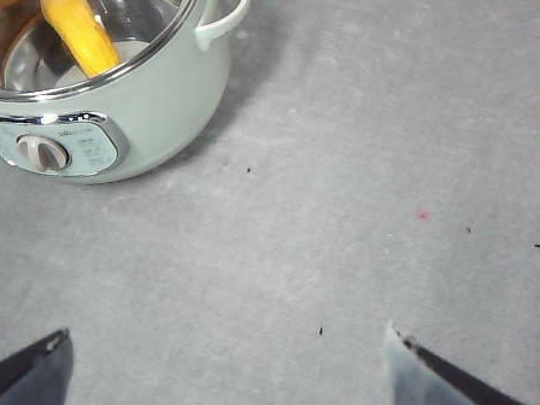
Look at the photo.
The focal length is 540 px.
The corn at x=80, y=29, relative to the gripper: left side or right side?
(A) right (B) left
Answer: (B) left
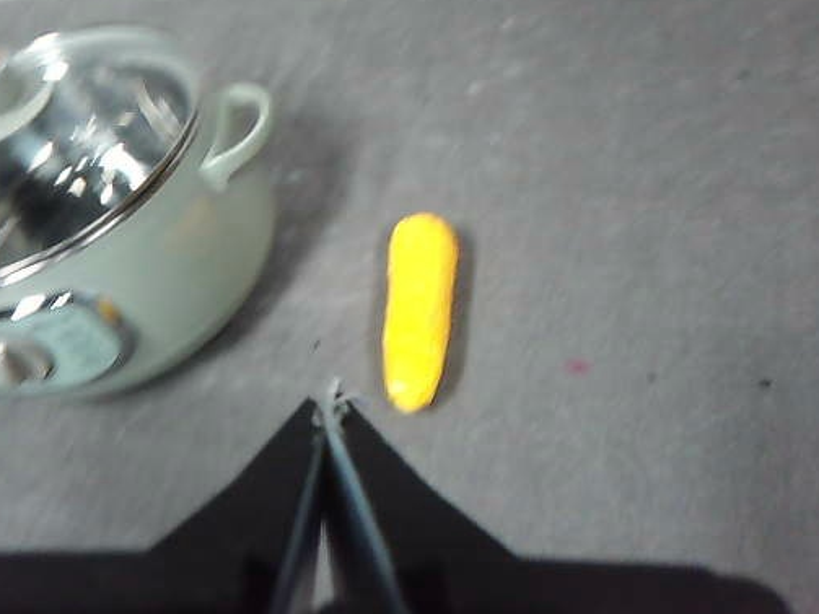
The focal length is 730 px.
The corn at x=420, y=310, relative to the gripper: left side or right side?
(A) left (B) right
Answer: (B) right
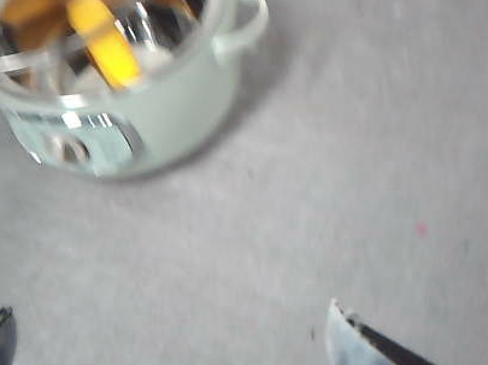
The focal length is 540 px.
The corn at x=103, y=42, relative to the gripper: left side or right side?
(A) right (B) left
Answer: (B) left
